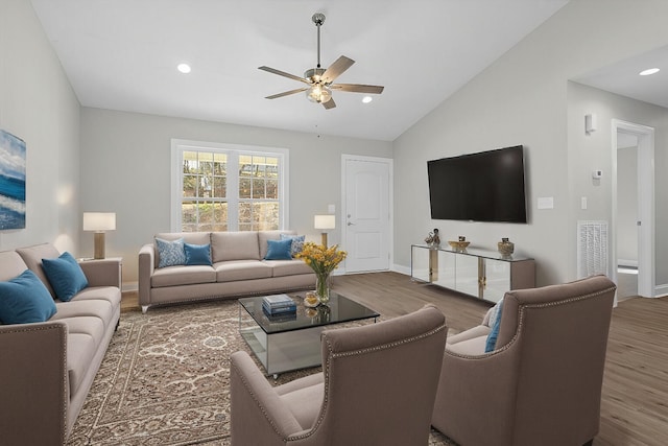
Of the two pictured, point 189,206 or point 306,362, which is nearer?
point 306,362

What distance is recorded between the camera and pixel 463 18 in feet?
12.6

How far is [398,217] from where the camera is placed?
6680 mm

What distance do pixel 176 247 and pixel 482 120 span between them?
4.52 meters

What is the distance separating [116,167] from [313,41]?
10.8 ft

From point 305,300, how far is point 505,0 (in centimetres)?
369

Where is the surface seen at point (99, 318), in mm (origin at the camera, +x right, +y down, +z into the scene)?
(-1644, 666, 2430)

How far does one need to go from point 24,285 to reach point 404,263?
5.46 meters

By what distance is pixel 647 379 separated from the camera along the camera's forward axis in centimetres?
239

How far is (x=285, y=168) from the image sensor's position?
19.6 ft

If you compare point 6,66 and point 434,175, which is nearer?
point 6,66

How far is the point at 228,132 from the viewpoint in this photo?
5.57 meters

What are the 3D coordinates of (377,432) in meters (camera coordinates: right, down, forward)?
(0.12, 0.60, 0.99)

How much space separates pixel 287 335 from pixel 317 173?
12.2ft

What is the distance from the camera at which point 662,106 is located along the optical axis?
468 cm

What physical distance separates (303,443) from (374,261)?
5.80 m

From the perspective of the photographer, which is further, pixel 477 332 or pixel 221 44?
pixel 221 44

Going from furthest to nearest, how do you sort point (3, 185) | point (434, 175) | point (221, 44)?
point (434, 175), point (221, 44), point (3, 185)

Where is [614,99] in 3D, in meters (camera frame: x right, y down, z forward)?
(3.44, -1.51, 4.26)

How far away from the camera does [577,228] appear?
3.92 meters

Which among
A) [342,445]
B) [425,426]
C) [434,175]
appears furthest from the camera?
[434,175]

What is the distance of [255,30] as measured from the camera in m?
3.67

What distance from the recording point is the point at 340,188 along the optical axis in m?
6.40
